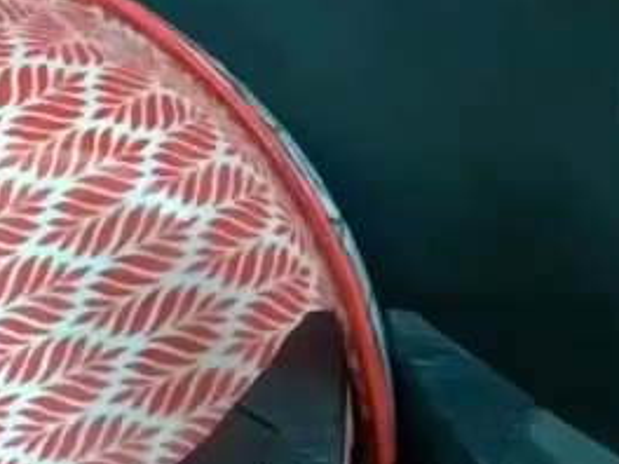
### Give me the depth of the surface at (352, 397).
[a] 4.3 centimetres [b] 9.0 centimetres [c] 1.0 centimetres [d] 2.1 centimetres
b

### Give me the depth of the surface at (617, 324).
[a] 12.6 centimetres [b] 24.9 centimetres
a

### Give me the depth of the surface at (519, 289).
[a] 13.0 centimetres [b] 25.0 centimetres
a

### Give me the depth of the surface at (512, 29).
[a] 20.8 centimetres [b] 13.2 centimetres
b

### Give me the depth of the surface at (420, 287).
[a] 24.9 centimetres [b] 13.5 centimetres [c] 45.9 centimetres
b

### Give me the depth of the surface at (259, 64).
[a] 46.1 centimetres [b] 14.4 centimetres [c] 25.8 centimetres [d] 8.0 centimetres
b

